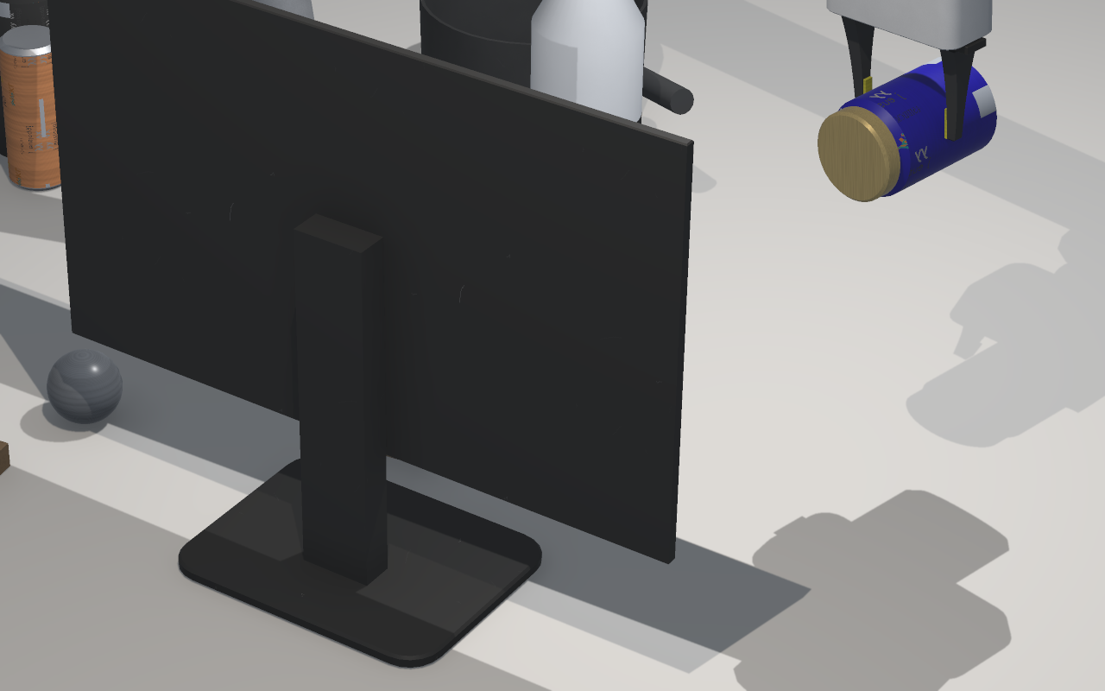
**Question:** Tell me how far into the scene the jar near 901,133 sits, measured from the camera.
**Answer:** The depth is 216 cm.

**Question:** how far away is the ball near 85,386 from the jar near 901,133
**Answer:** About 65 cm, straight-line.

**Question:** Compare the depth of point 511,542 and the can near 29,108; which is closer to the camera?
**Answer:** It's point 511,542.

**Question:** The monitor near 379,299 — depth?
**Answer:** I'd say 214 cm.

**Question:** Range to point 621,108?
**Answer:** It's 250 cm away.

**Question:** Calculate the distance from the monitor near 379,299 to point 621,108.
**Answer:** I'd say 42 cm.

